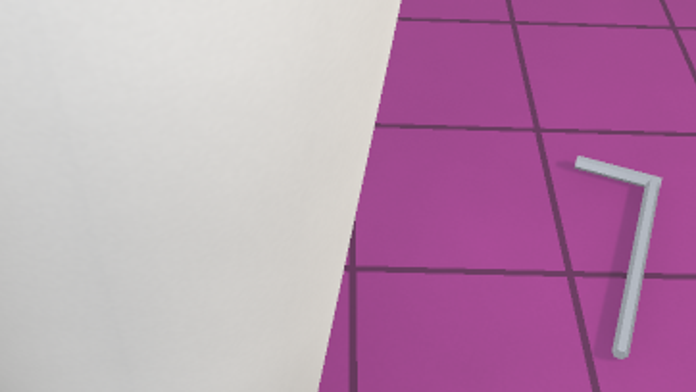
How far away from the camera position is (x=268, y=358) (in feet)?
0.392

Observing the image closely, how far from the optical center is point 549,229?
19.7 cm

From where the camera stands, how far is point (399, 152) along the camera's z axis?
0.212 meters

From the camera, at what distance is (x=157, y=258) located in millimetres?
92

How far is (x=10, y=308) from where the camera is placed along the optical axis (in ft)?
0.323

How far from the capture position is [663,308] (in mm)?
184

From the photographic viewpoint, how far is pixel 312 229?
4.15 inches

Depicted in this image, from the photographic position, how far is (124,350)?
104 millimetres
